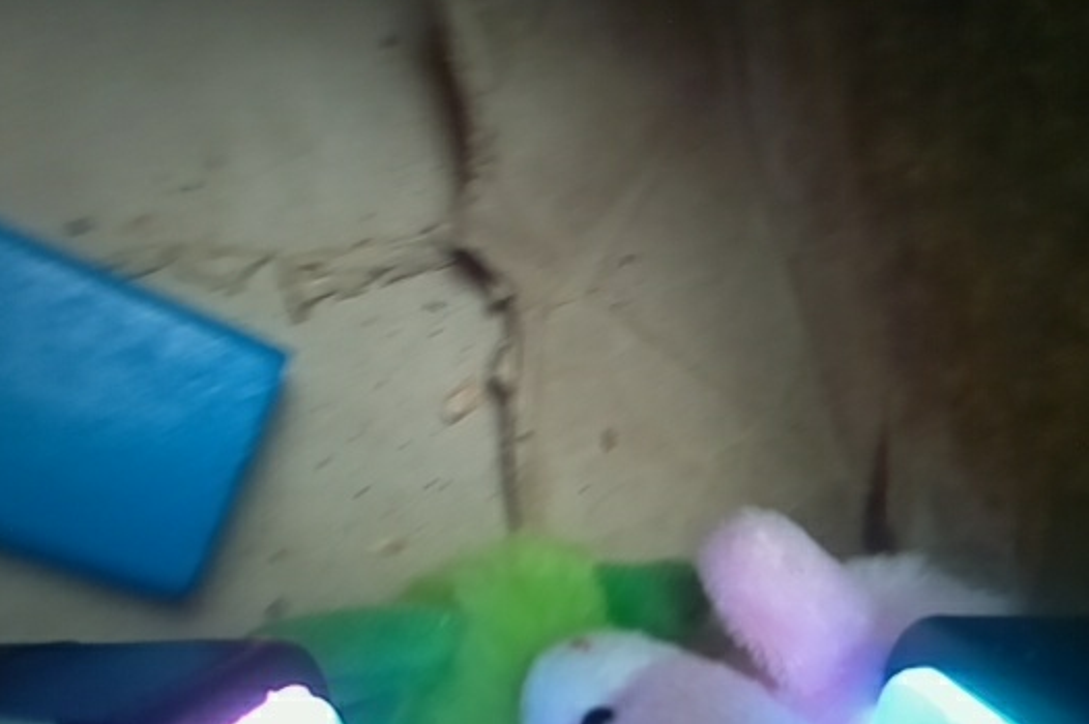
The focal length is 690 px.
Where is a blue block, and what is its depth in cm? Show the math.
Pixel: (108, 410)
Endpoints: (8, 547), (120, 282)
Size in pixels = sqrt((120 - 8)^2 + (547 - 282)^2) = 288 px
Physical size ≈ 3.2 cm
Distance = focal length * physical size / size in pixels = 690 * 3.2 / 288 = 7.7 cm
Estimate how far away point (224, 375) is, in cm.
7.7
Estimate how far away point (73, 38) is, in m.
0.08
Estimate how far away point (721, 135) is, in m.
0.11
